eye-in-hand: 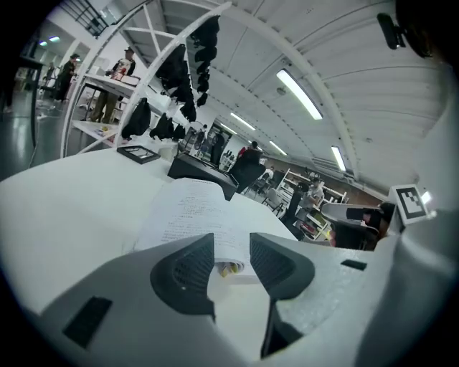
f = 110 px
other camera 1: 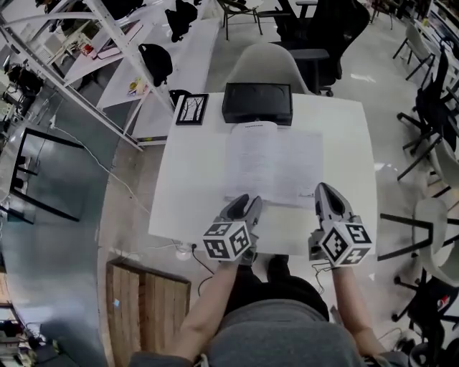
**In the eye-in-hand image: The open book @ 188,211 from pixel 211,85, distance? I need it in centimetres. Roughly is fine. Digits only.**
432

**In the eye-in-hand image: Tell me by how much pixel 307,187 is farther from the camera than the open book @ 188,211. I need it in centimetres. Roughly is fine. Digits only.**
122

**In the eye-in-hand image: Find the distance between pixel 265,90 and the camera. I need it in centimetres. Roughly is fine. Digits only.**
215

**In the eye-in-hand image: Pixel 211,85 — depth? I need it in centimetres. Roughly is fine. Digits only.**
292

